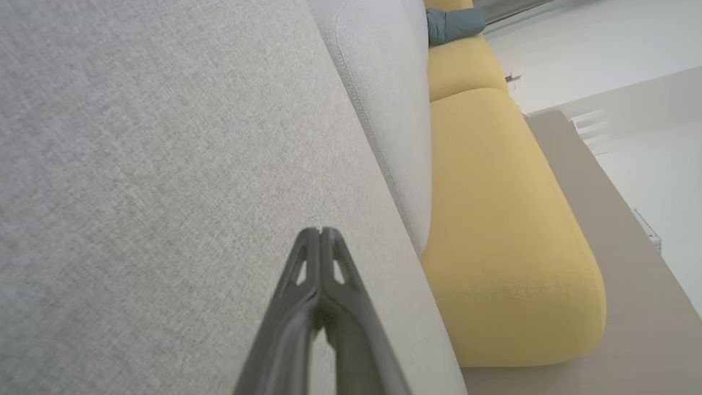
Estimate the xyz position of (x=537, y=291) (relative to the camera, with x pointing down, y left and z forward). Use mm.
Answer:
(193, -377, 745)

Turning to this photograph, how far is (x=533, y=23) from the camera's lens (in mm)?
2946

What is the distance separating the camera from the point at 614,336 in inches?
34.22

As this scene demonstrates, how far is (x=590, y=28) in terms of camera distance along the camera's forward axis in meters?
2.428

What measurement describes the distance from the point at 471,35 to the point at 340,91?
86.76 inches

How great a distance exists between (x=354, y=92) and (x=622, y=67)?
195.4 centimetres

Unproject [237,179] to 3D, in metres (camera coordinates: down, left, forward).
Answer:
(-0.009, 0.060, 0.180)

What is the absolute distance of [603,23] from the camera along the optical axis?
2.411 m

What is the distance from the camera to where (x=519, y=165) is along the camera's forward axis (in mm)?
1068

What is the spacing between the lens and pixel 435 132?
1.424 metres

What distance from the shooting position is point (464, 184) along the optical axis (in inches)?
42.08

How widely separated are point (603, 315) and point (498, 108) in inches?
33.99

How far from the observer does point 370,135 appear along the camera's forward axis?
2.086 feet

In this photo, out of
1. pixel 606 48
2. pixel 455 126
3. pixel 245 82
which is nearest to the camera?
pixel 245 82

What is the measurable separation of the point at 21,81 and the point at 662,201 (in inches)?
77.83

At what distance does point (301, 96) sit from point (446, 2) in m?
2.567

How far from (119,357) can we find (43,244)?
0.152 feet

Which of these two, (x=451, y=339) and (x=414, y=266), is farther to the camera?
(x=451, y=339)

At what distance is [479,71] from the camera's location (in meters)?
1.742

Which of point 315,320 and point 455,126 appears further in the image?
point 455,126

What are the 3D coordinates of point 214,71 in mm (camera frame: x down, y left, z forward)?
(-67, 73, 183)

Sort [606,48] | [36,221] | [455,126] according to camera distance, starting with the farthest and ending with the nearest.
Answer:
1. [606,48]
2. [455,126]
3. [36,221]

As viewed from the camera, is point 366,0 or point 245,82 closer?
point 245,82
